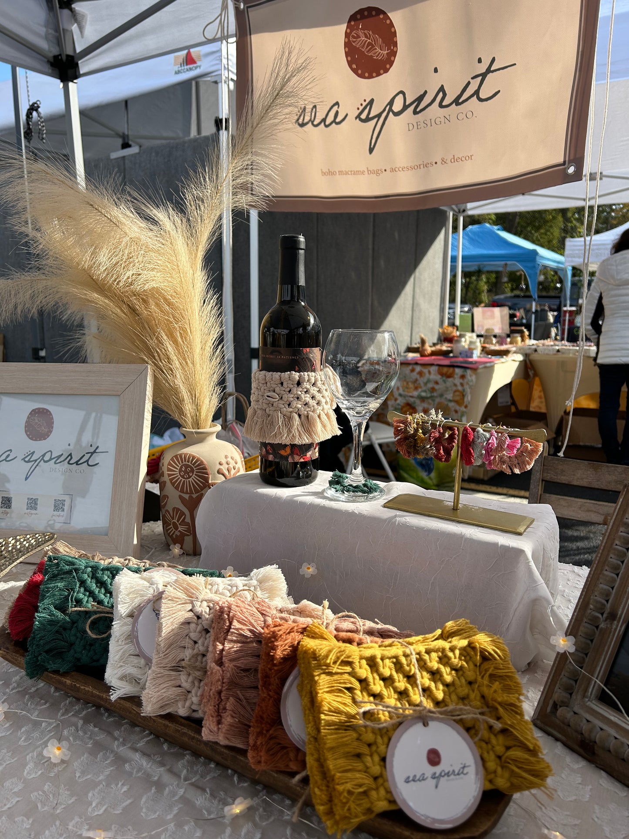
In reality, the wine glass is 7.2 centimetres wide.
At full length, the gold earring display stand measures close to 16.3 centimetres.
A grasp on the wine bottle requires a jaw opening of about 7.4 centimetres.
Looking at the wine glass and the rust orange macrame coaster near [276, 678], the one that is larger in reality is the wine glass.
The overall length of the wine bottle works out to 30.6 centimetres.
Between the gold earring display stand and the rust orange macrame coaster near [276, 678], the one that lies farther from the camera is the gold earring display stand.
